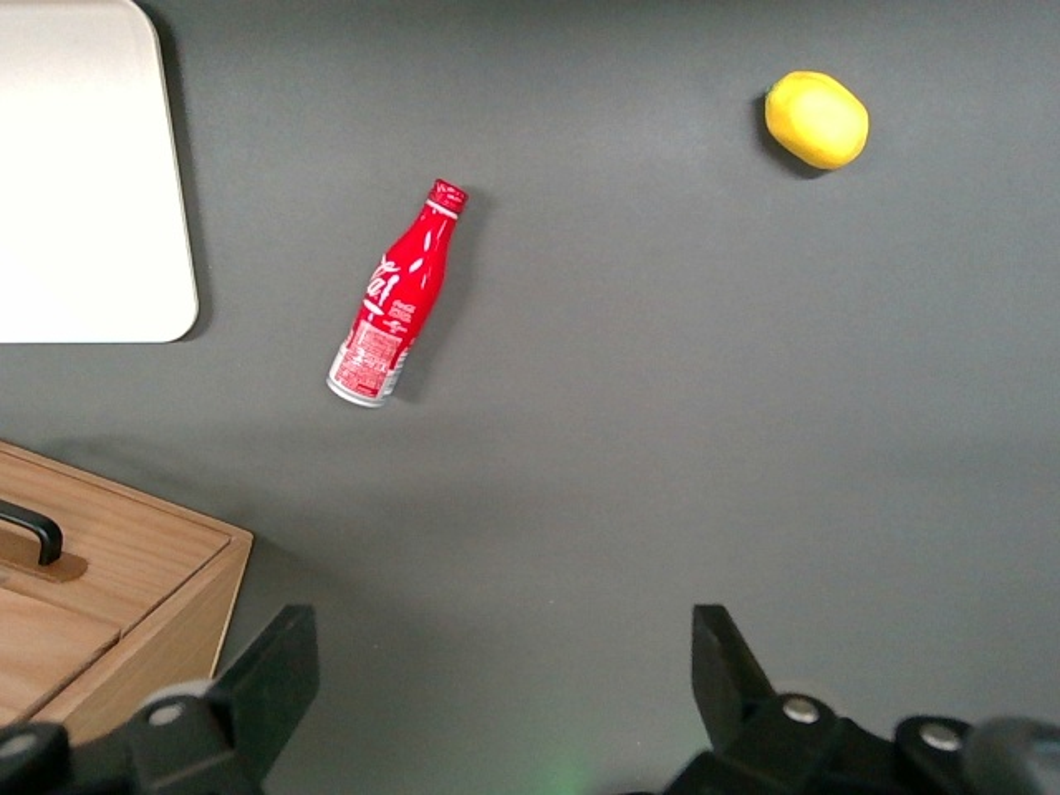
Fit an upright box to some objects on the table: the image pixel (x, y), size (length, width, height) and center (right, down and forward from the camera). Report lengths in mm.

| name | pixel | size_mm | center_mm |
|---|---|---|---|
| yellow lemon | [812, 115] | [78, 55, 37] | [213, -209, 479] |
| red bottle | [404, 285] | [184, 51, 47] | [-100, -82, 512] |

